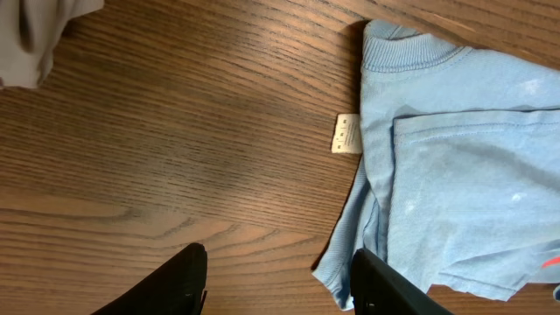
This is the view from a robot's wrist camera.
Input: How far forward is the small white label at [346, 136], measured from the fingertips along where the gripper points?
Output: Roughly 10.1 centimeters.
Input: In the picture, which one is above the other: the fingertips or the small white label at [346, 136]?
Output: The small white label at [346, 136].
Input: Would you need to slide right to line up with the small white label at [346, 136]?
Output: Yes.
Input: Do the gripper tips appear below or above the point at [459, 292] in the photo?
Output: Above.
